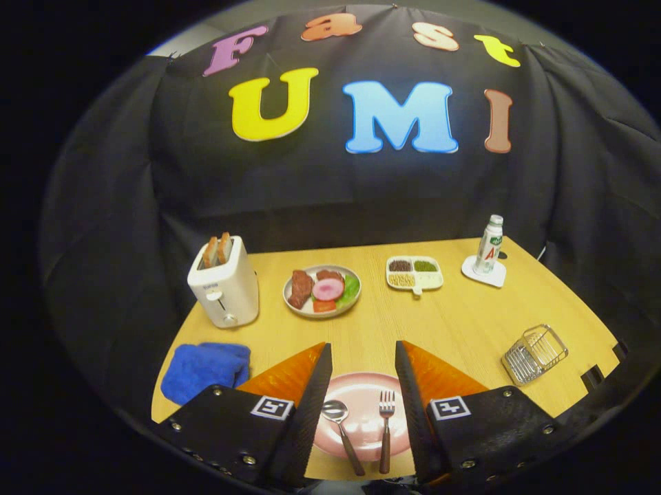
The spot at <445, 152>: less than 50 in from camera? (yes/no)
Yes

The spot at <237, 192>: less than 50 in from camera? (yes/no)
Yes

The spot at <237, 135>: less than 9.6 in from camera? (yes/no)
No

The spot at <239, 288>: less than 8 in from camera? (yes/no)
No

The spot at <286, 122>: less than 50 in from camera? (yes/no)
Yes

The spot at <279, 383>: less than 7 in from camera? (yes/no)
Yes

